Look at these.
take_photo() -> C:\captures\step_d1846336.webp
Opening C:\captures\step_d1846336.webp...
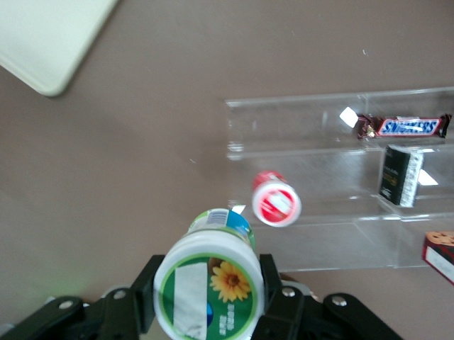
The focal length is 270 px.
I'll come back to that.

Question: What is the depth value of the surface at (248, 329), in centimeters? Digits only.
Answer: 12.5

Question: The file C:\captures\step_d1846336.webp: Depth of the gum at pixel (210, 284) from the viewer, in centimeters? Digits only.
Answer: 12.4

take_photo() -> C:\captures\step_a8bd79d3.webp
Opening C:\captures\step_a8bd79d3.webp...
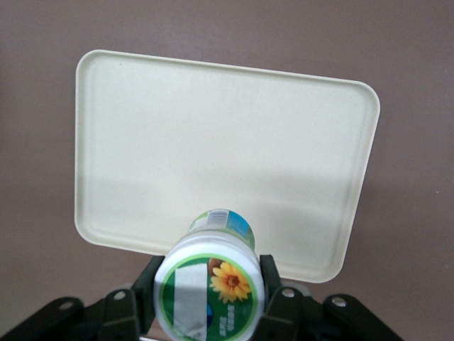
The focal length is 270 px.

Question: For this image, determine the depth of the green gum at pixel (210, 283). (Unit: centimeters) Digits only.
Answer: 12.5

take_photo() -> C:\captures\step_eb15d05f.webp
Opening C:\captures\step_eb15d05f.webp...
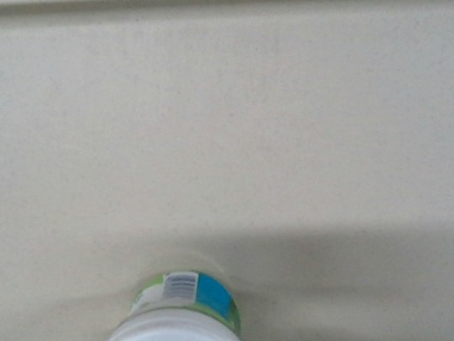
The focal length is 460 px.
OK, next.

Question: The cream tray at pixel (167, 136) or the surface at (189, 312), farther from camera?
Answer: cream tray at pixel (167, 136)

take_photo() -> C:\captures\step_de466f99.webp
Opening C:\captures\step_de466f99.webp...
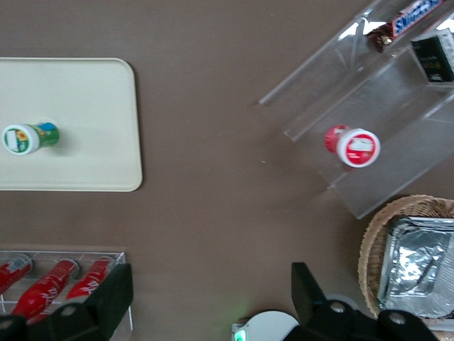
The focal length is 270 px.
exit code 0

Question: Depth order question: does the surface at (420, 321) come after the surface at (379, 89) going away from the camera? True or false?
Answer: false

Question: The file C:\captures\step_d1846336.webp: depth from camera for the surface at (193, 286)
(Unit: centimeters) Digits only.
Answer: 12.4

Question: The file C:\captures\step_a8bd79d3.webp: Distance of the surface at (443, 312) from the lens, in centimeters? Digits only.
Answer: 37.9

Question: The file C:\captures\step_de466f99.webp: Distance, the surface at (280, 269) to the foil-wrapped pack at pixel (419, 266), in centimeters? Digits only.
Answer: 29.2

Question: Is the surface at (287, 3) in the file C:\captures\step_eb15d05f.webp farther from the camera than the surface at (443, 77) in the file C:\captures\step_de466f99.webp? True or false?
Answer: false

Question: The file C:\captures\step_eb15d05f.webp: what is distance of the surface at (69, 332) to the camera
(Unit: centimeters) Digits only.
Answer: 20.6

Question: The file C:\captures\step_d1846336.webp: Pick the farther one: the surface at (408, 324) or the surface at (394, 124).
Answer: surface at (408, 324)

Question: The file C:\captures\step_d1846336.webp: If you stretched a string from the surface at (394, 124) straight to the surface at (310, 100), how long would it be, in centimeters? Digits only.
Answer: 13.9

